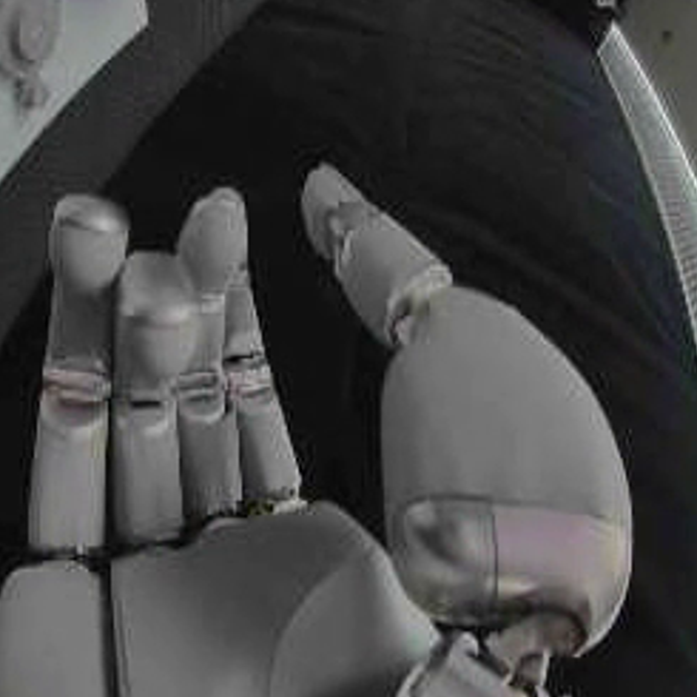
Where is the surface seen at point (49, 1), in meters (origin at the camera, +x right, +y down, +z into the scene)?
(-0.194, -0.178, 0.152)

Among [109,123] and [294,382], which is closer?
[109,123]

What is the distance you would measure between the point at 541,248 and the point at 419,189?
433 millimetres

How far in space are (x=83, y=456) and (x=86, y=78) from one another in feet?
1.01

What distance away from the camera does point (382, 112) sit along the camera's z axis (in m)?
1.07

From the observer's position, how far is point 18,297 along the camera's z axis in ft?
0.85

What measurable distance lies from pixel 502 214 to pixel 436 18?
98.2 centimetres

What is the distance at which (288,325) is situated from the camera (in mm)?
651

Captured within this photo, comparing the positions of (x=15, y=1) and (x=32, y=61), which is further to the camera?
(x=32, y=61)

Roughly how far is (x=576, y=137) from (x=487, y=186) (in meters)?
0.80

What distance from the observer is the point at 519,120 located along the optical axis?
1.34 m

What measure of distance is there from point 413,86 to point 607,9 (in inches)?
84.95

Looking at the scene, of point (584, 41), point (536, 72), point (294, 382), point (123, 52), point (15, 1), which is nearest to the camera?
point (15, 1)

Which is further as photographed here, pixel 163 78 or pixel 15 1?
pixel 163 78

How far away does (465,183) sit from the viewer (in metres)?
1.07

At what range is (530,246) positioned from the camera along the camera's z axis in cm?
107.5

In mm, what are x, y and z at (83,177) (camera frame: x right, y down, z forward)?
(-262, -130, 299)

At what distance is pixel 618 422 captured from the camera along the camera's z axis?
924mm

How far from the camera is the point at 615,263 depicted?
1207mm

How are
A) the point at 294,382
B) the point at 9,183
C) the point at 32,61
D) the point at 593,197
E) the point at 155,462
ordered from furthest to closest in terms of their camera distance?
the point at 593,197 > the point at 294,382 > the point at 9,183 > the point at 32,61 > the point at 155,462

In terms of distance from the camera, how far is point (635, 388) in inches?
39.21

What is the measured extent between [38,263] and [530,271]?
3.687 ft

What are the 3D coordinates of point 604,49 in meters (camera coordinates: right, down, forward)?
(1.957, -1.662, 2.093)
